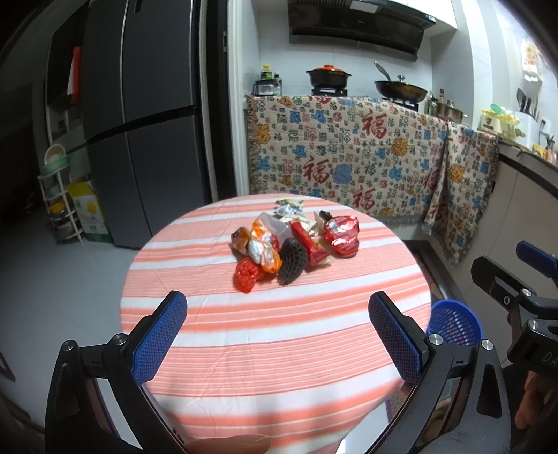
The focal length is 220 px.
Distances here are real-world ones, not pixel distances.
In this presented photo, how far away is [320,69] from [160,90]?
0.797m

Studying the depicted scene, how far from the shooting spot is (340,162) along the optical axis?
886mm

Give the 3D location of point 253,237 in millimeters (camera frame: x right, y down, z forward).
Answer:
(-45, 14, 400)

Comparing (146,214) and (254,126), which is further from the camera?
(146,214)

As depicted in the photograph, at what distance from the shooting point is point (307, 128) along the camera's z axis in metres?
0.820

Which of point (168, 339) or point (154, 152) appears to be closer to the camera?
point (168, 339)

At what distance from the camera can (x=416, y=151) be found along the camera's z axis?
81.0 cm

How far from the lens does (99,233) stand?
1.249 m

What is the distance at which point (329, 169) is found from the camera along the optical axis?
2.983ft

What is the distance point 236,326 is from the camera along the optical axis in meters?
0.314

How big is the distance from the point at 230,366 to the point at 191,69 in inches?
39.32

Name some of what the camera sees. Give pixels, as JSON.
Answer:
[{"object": "black foam net", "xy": [292, 260]}]

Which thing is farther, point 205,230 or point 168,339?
point 205,230

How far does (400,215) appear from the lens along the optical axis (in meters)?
1.003

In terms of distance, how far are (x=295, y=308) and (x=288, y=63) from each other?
1453 mm

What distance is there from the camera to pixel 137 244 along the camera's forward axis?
47.01 inches

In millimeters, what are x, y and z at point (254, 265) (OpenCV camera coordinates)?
(-43, 64, 390)

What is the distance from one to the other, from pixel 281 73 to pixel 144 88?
0.873 m
